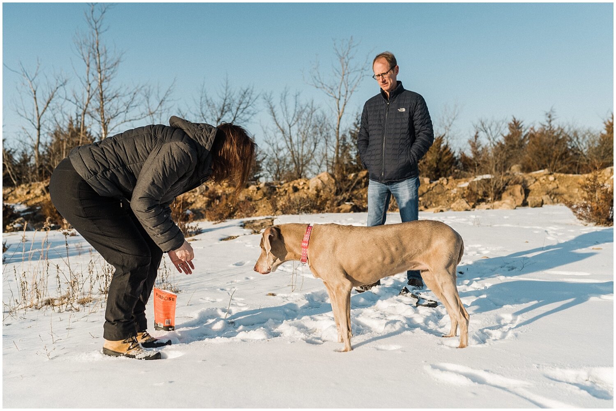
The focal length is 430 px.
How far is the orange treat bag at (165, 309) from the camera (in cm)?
367.6
